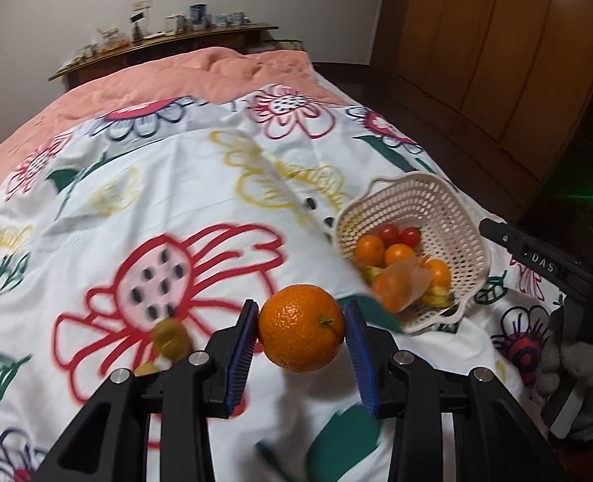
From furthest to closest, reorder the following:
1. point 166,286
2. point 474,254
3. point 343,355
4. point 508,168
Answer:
point 508,168, point 474,254, point 166,286, point 343,355

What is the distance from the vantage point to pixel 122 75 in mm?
653

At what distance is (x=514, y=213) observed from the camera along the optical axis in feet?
4.310

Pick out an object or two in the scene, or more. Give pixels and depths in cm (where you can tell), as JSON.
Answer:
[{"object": "cream perforated basket", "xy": [416, 198], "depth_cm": 33.5}, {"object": "wooden wardrobe", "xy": [500, 40]}, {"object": "cluttered wooden sideboard", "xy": [170, 40], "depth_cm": 149.5}, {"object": "pink blanket", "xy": [197, 79], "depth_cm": 59.5}]

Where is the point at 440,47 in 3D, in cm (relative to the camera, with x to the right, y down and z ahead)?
(102.1, -138.3, 135.9)

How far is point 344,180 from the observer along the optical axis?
1.292 feet

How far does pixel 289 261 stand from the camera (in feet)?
0.647

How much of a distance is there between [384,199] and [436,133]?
1.892 metres

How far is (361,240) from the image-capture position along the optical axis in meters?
0.333

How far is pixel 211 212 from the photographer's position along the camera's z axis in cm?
22.3

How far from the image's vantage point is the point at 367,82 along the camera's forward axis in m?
2.911

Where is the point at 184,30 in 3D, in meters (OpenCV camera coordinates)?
(-0.971, -1.805, 1.655)

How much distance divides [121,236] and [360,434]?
0.235 metres

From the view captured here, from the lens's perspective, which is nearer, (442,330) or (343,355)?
(343,355)

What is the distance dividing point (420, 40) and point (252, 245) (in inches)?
87.05

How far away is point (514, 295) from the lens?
0.845 ft

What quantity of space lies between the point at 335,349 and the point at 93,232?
0.239 metres

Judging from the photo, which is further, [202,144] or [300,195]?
[300,195]
